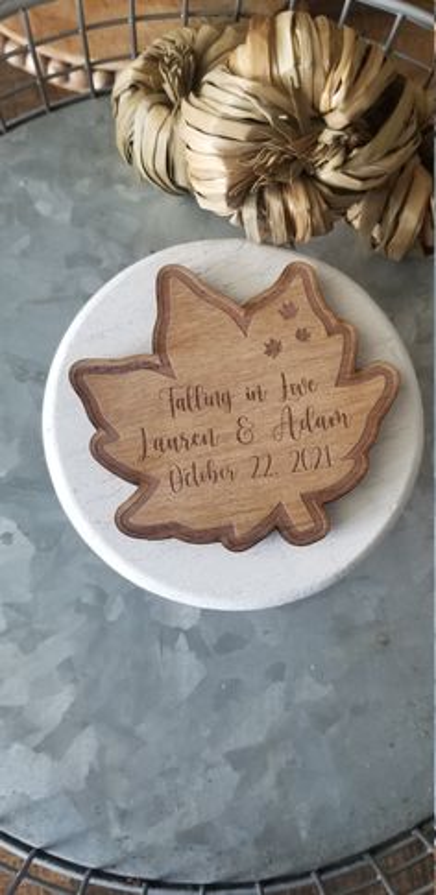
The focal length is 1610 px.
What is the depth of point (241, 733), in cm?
40.5
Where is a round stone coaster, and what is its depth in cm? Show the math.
Pixel: (213, 561)
Edges: (80, 314), (361, 558)
Size in the image = √((361 − 80)² + (558 − 314)²) = 372 px
Actual size ≈ 9.4 cm
Depth = focal length × actual size / size in the image = 1610 × 9.4 / 372 = 40.7 cm
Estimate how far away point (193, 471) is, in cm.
39.7
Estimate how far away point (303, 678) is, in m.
0.41
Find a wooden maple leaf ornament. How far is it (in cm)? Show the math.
Pixel: (237, 414)
Edges: (96, 458), (388, 366)
Size in the image = √((388 − 96)² + (458 − 366)²) = 306 px
Actual size ≈ 7.6 cm
Depth = focal length × actual size / size in the image = 1610 × 7.6 / 306 = 40.0 cm
